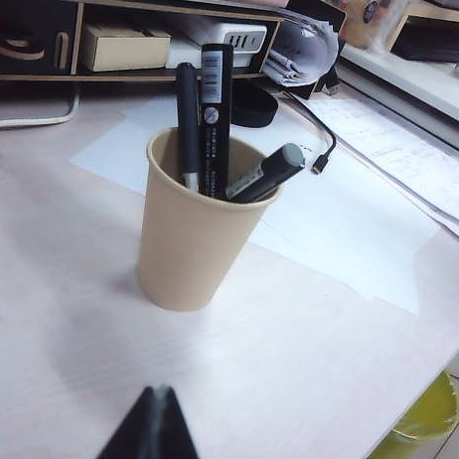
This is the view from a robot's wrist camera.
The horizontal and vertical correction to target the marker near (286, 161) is 44 mm to the right and 6 mm up.
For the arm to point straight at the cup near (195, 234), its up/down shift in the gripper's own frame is 34 mm down.
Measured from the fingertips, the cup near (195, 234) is 130 mm away.
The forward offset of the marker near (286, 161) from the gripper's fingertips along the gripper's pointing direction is 124 mm.
